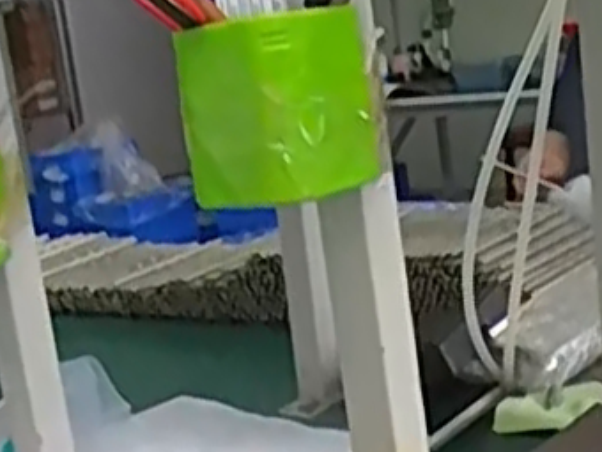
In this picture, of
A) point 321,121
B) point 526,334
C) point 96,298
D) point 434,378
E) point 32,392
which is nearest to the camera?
point 321,121

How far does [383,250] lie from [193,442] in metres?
0.519

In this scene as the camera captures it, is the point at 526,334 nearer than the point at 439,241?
Yes

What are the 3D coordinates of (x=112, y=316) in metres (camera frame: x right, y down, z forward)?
(-0.276, 0.132, 1.643)

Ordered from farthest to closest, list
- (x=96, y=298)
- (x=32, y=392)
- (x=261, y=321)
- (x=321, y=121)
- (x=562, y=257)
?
(x=96, y=298), (x=261, y=321), (x=562, y=257), (x=32, y=392), (x=321, y=121)

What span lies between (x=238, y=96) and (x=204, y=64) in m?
0.021

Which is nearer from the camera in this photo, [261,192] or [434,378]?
[261,192]

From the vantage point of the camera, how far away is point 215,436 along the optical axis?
105.4 centimetres

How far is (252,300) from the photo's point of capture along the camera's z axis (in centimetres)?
143.4

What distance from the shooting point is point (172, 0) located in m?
0.504

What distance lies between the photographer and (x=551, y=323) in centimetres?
111.5

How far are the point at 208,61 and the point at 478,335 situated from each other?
1.956 ft

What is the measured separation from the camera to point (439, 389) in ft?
3.186

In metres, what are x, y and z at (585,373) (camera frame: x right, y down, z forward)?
(0.269, 0.139, 1.057)

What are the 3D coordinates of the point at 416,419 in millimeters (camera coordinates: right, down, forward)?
(63, 105, 606)

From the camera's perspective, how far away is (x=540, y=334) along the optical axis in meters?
1.100

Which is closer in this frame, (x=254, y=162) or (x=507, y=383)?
(x=254, y=162)

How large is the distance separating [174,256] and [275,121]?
1242 millimetres

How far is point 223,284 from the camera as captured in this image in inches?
57.42

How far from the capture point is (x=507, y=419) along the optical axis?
0.954m

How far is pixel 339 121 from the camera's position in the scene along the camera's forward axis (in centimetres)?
51.1

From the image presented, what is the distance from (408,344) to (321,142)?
144 millimetres

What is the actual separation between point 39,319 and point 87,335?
2.970 ft
